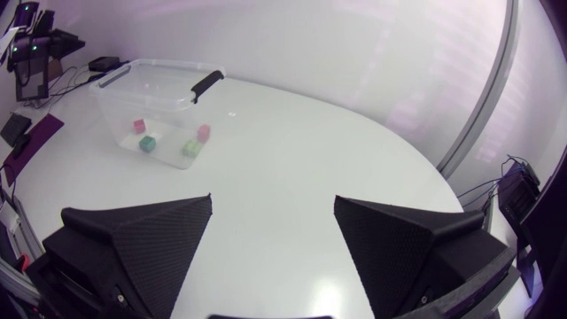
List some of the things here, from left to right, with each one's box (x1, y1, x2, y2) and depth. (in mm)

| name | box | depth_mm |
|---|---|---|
| clear plastic storage bin | [89, 59, 226, 168] | 273 |
| red cube | [134, 119, 146, 134] | 339 |
| green cube | [139, 136, 156, 153] | 379 |
| green cube | [183, 140, 203, 158] | 415 |

